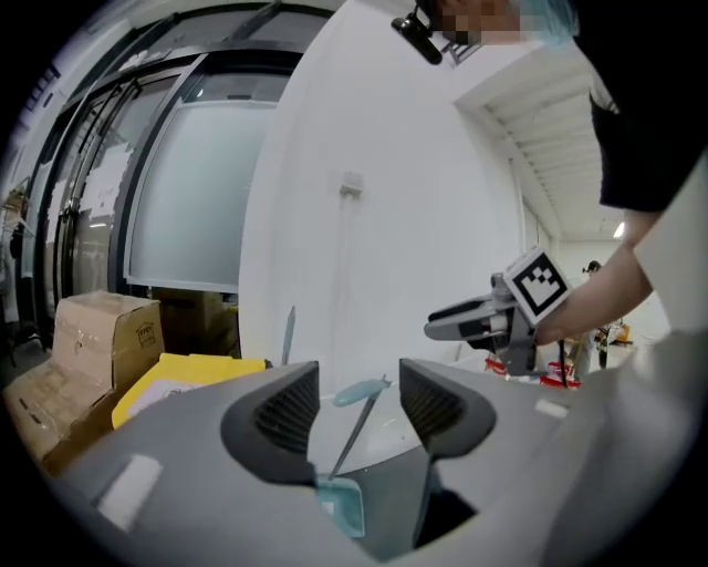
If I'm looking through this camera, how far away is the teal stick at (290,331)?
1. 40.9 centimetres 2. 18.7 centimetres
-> 1. 40.9 centimetres
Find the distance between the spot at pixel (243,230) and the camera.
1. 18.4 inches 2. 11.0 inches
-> 1. 18.4 inches
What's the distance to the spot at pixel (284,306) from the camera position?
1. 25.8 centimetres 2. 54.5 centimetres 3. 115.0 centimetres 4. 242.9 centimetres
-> 2. 54.5 centimetres
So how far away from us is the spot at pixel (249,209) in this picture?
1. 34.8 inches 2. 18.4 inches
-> 2. 18.4 inches
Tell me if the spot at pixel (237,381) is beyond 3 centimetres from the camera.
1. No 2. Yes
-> 2. Yes
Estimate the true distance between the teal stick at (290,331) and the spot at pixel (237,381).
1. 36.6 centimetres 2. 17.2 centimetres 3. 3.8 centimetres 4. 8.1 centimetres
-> 1. 36.6 centimetres
